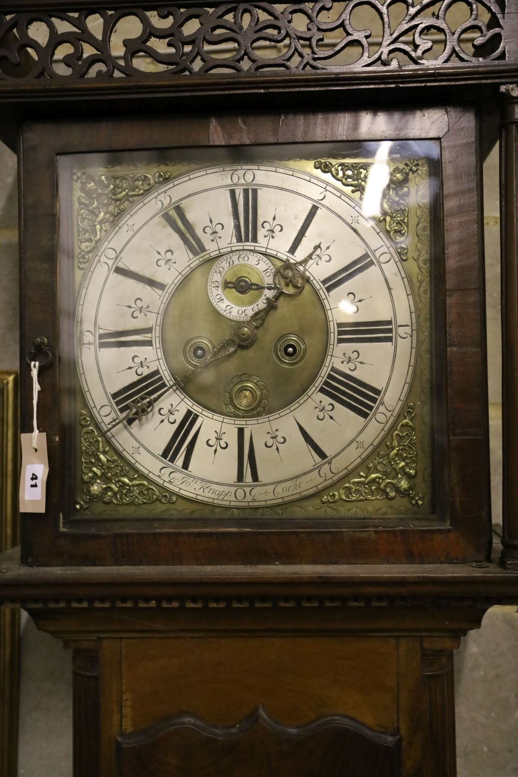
the brass clock dial @ (245, 335) distance to camera (metres)	0.776
the white string tie z-depth (metres)	0.770
camera range to the white paper auction tag (metres)	0.765
lens-to-spot at pixel (459, 418) distance (metres)	0.756
